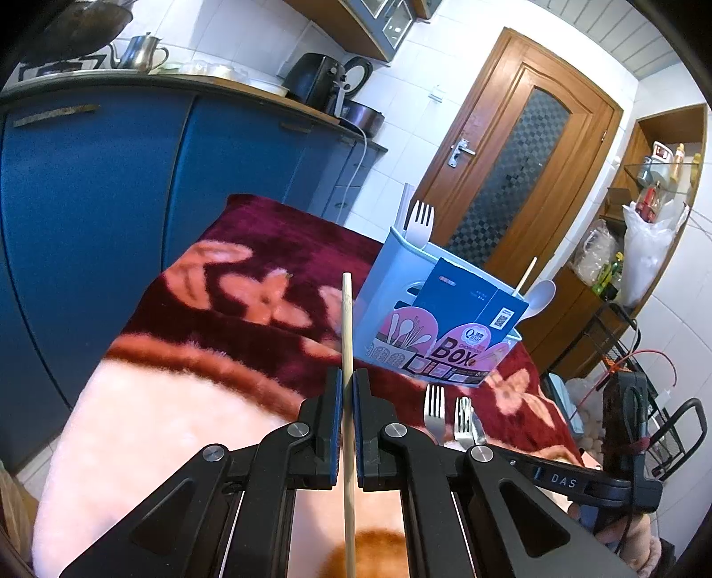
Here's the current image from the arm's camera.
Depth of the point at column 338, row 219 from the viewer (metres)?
1.492m
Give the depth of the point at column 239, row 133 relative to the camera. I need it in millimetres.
514mm
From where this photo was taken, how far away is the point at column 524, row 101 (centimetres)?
94.5cm
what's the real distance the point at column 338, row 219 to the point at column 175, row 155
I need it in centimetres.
113.5cm
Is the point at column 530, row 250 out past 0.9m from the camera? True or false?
true
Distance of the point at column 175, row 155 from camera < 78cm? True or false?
true
